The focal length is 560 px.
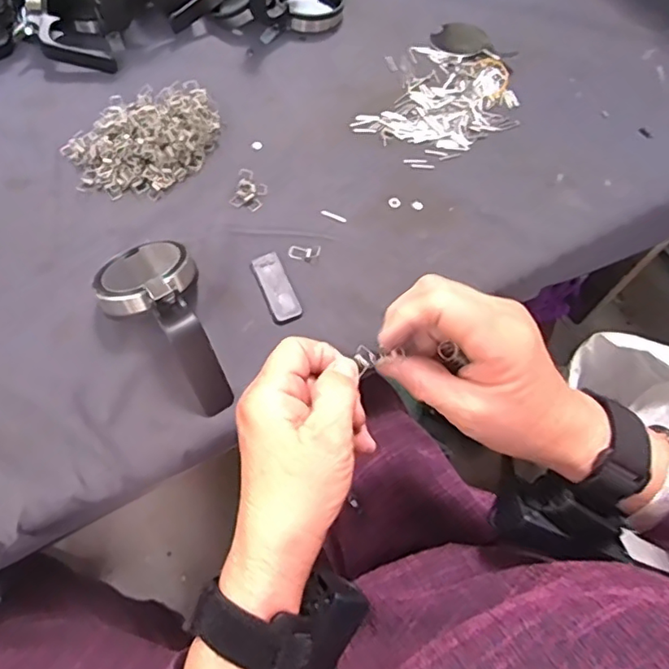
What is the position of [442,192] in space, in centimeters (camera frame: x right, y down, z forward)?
(8.6, -11.9, 46.4)

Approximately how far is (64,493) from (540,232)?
39.0 centimetres

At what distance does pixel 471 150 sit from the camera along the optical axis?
0.489 m

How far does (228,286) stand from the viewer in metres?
0.407

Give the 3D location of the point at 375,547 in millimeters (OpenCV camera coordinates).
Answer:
(28, 156, 439)

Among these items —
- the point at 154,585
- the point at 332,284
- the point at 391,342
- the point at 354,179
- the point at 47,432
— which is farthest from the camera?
the point at 154,585

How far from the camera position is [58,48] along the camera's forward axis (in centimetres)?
46.1

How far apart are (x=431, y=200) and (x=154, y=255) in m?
0.227

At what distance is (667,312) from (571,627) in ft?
3.032

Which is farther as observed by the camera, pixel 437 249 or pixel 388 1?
pixel 388 1

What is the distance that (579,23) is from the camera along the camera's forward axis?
1.882 feet

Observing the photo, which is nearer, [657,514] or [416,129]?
[657,514]

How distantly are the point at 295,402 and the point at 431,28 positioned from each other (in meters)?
0.450

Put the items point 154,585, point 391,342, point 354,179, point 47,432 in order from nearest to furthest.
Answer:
1. point 391,342
2. point 47,432
3. point 354,179
4. point 154,585

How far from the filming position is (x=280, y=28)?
1.725ft

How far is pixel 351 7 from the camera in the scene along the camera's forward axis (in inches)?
21.56

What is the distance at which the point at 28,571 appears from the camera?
429 millimetres

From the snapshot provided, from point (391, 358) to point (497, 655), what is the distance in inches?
5.53

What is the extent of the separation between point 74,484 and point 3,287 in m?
0.158

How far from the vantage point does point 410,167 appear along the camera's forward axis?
1.552 feet

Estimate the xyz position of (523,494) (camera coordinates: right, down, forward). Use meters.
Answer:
(0.102, 0.086, 0.332)

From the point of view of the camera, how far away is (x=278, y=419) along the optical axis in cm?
28.3

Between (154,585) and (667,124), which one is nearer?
(667,124)
